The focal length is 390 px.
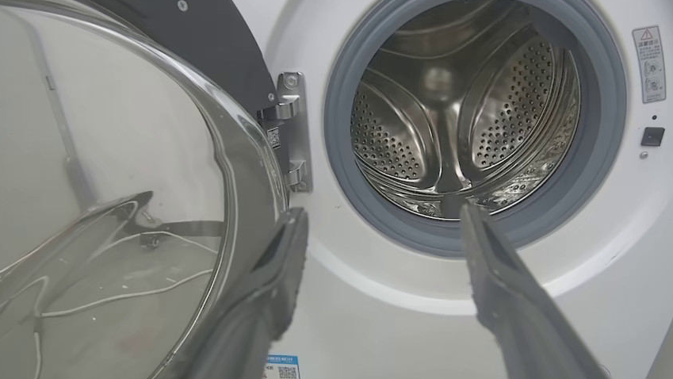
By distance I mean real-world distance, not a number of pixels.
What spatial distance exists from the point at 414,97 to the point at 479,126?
152mm

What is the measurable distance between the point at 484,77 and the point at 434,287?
461 millimetres

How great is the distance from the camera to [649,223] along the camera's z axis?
41.7 centimetres

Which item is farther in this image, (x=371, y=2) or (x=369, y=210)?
(x=369, y=210)

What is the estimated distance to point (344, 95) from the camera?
1.425 ft

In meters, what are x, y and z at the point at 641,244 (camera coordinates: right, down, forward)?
(0.372, 0.068, 0.426)

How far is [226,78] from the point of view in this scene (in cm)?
33.9

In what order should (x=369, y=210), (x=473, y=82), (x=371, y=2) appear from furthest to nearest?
(x=473, y=82), (x=369, y=210), (x=371, y=2)

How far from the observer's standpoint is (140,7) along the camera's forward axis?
0.891ft

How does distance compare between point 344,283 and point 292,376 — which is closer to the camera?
point 344,283

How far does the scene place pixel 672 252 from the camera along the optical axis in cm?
42.5

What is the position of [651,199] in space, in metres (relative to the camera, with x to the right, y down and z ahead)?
(0.377, 0.012, 0.418)

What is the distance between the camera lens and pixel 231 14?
330mm

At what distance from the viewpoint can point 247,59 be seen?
1.167ft

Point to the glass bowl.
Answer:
(47,181)

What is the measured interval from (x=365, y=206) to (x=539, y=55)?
1.676ft

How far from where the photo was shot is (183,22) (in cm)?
29.7

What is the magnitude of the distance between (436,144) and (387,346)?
442 millimetres
